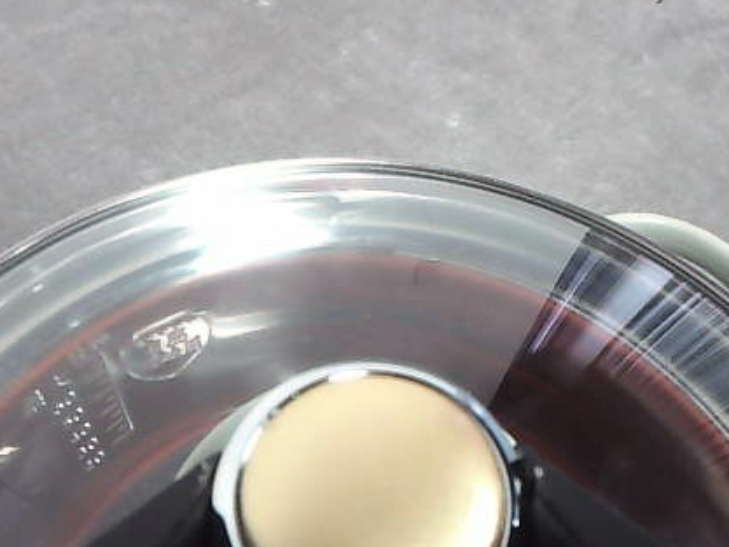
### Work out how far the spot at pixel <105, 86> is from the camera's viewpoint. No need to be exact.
Approx. 18 inches.

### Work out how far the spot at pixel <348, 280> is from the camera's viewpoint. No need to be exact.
Approx. 9 inches.

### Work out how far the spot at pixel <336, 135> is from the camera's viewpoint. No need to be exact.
Approx. 18 inches.

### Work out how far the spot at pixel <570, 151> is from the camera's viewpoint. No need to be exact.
Approx. 18 inches.

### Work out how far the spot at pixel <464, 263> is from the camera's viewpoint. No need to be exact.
Approx. 9 inches.

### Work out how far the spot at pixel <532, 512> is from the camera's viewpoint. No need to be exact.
Approx. 4 inches.

